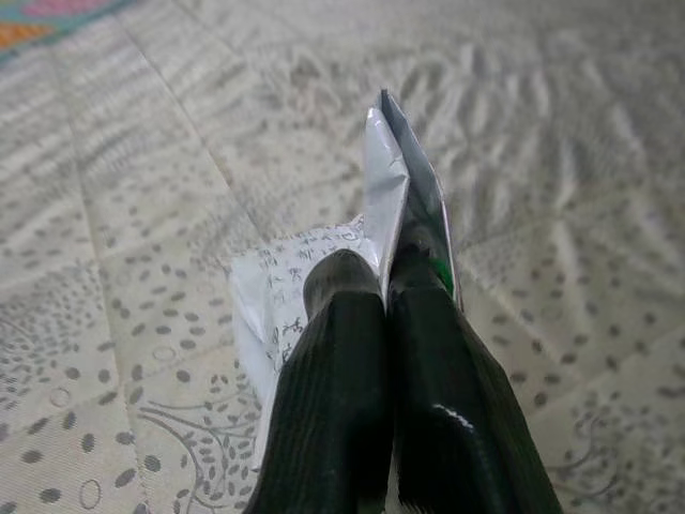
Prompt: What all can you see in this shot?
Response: A silver and white wrapper with printed text, two dark gripper fingers, and a patterned quilted cloth with a colourful patch at the top left corner.

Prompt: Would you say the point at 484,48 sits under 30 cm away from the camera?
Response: Nope.

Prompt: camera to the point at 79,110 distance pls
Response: 43.3 cm.

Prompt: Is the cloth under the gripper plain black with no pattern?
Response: No, it's a pale cream cloth with a pattern of dark spots and swirls.

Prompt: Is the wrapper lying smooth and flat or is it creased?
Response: creased and folded up

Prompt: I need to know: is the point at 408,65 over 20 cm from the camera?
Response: Yep.

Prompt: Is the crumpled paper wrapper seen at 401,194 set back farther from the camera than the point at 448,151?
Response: Nope.

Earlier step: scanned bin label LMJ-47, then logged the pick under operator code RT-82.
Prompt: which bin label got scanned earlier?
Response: LMJ-47

